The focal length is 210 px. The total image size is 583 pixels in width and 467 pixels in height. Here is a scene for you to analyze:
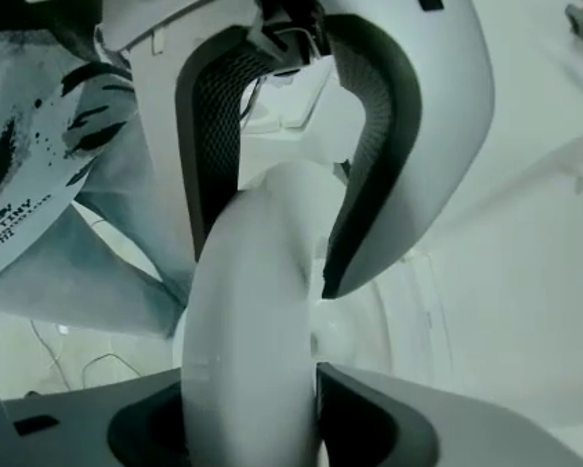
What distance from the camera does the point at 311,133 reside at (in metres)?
0.697

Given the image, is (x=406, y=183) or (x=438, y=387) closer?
(x=406, y=183)

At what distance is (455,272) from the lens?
35.1 centimetres

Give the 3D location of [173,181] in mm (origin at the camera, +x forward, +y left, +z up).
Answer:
(93, 57, 27)

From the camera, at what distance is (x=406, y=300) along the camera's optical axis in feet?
1.306

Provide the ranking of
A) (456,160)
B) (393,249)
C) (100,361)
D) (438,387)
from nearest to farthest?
(456,160) < (393,249) < (438,387) < (100,361)

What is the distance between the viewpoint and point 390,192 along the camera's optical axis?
0.251 ft

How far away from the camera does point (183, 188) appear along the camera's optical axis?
0.307ft

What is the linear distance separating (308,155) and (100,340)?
1.115m

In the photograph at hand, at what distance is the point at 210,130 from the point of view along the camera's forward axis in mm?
84

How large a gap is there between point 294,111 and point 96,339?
46.00 inches

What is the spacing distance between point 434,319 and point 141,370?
37.70 inches

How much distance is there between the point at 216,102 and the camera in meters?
0.080

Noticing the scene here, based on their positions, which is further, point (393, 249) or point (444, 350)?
point (444, 350)

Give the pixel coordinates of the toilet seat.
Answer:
[249, 354]

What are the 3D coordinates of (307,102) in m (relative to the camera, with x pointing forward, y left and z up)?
(0.641, -0.056, 0.428)

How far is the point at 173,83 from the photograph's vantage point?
68 millimetres

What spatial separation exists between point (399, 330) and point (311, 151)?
64.6cm
